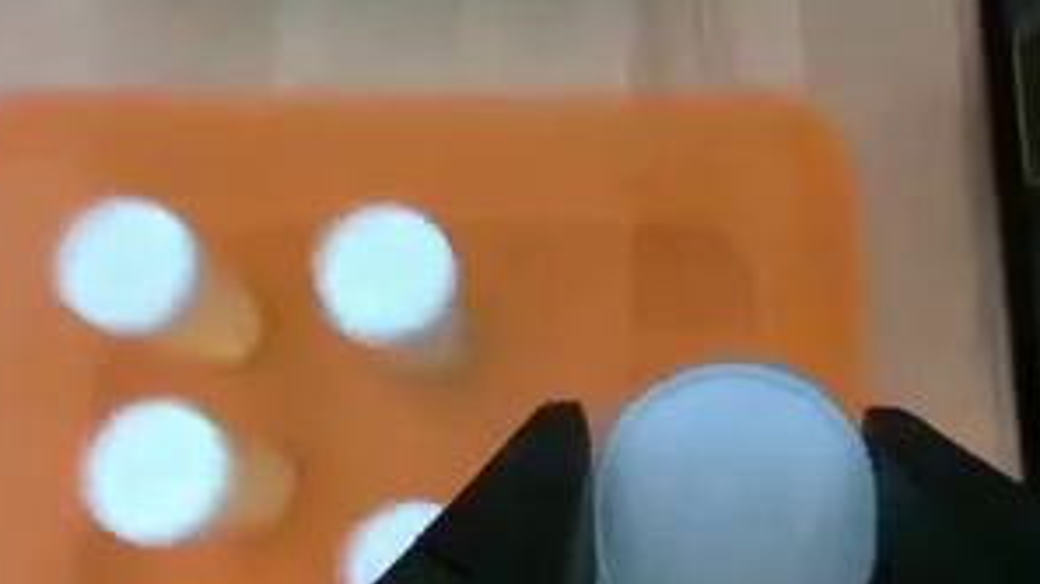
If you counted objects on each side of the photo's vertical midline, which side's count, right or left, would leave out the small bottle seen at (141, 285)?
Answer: Right
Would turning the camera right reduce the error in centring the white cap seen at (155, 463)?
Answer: No
